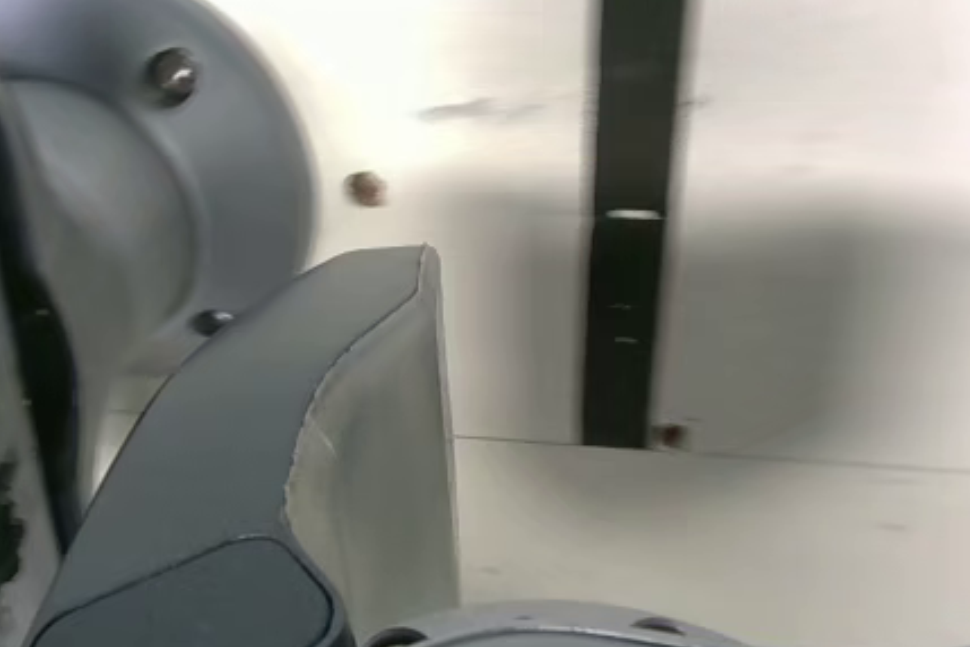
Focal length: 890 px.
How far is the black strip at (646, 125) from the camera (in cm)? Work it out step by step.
Real size ≈ 1.9 cm
Edges: (592, 121), (677, 128)
Apparent size = √((677 − 592)² + (128 − 121)²) = 85 px
Distance from the camera = focal length × real size ÷ apparent size = 890 × 1.9 ÷ 85 = 19.9 cm
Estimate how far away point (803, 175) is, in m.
0.19
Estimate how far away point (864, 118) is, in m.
0.18
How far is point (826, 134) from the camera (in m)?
0.19
